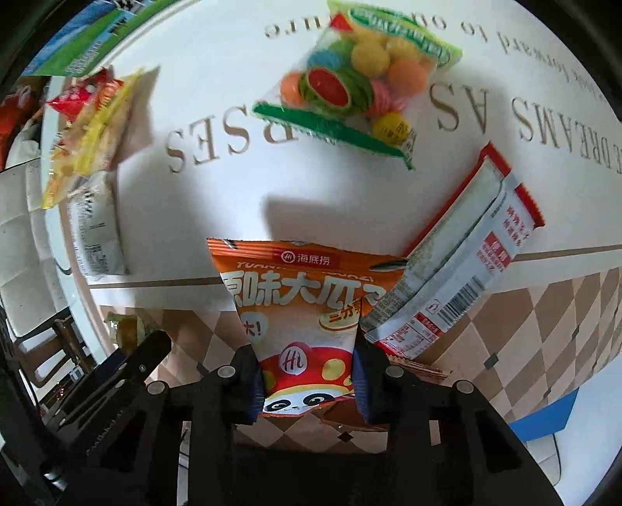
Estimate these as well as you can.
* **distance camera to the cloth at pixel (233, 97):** 4.5 inches
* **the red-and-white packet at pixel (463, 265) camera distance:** 4.7 inches
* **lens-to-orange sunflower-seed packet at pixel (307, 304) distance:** 3.3 inches
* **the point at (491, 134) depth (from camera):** 3.7 inches
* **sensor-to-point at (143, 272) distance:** 6.6 inches
